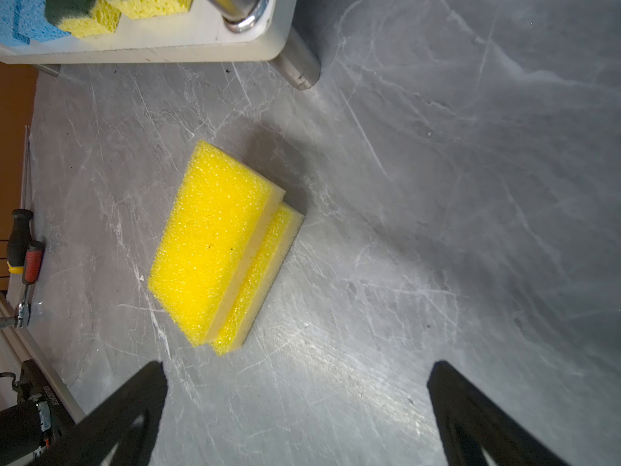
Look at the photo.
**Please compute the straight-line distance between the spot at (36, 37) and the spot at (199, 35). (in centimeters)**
roughly 24.2 cm

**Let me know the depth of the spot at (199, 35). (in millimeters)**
roughly 144 mm

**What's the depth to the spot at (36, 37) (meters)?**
roughly 0.242 m

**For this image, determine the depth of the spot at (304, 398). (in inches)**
roughly 7.3 in

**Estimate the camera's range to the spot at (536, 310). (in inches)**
roughly 5.1 in

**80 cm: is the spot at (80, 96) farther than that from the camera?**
no

